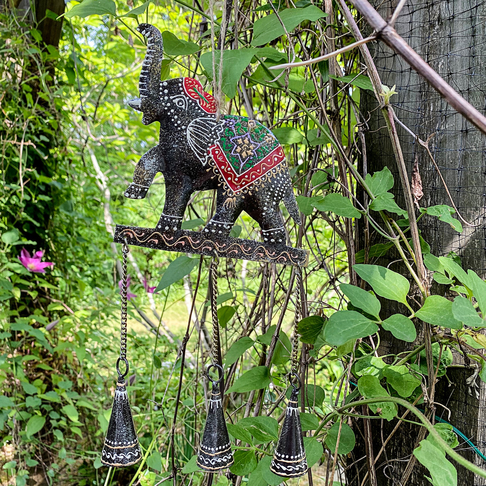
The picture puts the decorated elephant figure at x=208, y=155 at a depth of 482 millimetres.
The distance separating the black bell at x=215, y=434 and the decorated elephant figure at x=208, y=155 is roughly 205 millimetres.
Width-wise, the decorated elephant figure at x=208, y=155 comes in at 105 millimetres.
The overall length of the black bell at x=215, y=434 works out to 78 millimetres.
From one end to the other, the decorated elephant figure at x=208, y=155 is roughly 195 millimetres.
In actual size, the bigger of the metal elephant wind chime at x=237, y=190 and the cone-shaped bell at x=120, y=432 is the metal elephant wind chime.
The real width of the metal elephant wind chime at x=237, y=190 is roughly 137 millimetres.
